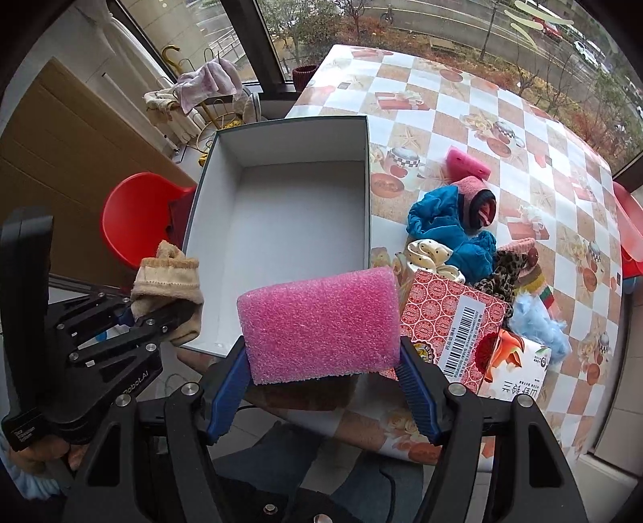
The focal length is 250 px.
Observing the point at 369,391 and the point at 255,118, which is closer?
the point at 369,391

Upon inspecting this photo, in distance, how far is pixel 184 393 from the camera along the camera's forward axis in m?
0.069

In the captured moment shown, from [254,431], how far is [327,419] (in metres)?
0.734

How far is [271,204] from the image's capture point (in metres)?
0.345

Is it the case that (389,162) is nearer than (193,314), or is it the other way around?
(193,314)

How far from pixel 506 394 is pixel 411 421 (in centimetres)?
12.4

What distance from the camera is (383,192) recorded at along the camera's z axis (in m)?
0.329

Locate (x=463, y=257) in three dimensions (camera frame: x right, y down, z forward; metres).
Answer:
(0.166, -0.021, 0.262)

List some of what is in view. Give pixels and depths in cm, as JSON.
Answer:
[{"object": "box", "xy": [281, 209], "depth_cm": 34.1}, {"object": "bench", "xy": [462, 92], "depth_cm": 34.1}]

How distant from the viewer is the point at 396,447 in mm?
253

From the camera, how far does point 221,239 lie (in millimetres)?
329

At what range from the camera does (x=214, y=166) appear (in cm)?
28.4

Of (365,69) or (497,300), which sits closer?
(497,300)

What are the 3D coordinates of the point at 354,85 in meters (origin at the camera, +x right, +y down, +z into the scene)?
(0.059, -0.366, 0.375)

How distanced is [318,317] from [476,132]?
44.5cm

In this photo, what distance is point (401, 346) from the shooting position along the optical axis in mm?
101

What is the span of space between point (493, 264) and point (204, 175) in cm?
36.7

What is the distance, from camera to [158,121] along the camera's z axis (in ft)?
1.960
